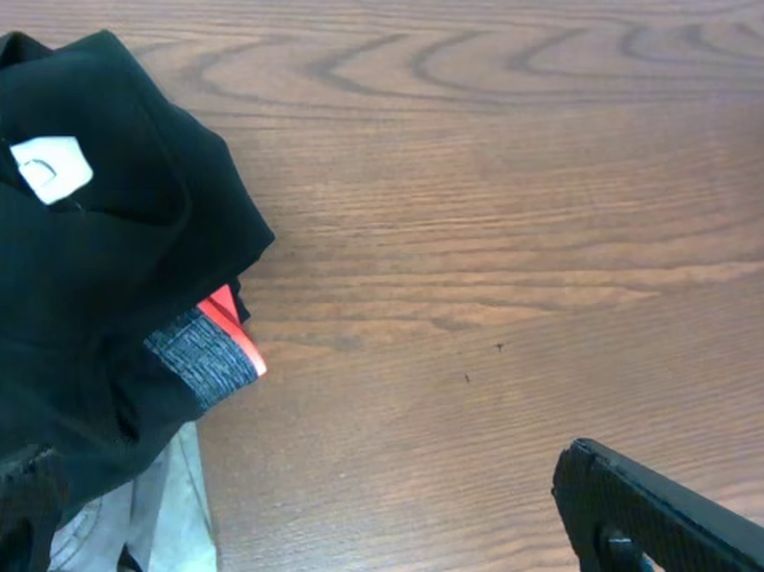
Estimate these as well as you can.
1. Lateral shift needed to align the end effector with the white label at (55,169) in cm?
12 to the left
2. Along the approach direction, how far is the white label at (55,169) past the fingertips in cm? Digits only.
17
